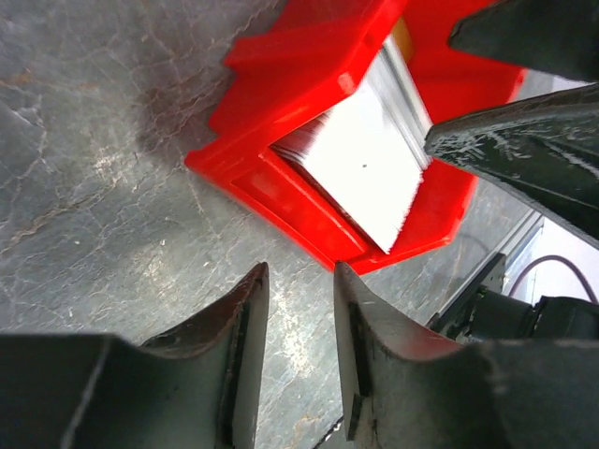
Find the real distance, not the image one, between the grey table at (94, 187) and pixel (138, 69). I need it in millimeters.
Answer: approximately 49 mm
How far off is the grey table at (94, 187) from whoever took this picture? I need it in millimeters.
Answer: approximately 139 mm
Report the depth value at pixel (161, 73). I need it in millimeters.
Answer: approximately 147 mm
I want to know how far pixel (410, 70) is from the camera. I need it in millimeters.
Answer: approximately 257 mm
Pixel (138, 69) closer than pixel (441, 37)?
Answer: yes
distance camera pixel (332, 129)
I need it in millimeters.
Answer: approximately 143 mm
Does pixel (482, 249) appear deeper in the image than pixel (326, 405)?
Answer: yes
